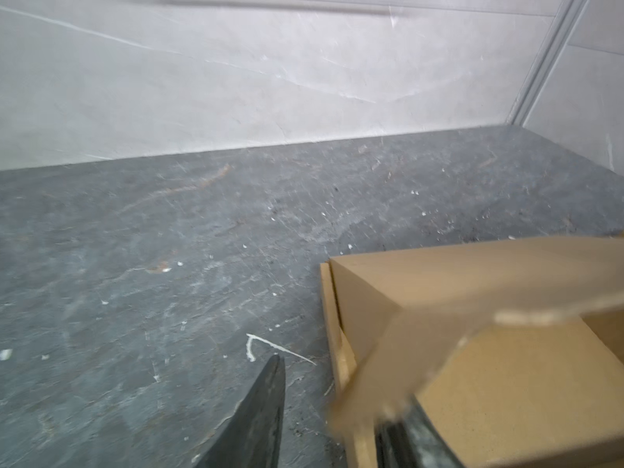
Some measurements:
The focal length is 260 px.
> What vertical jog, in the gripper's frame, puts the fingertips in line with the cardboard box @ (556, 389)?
Down 13.4 cm.
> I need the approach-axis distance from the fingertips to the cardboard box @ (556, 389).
7.8 cm.
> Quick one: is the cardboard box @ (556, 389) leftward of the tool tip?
No.
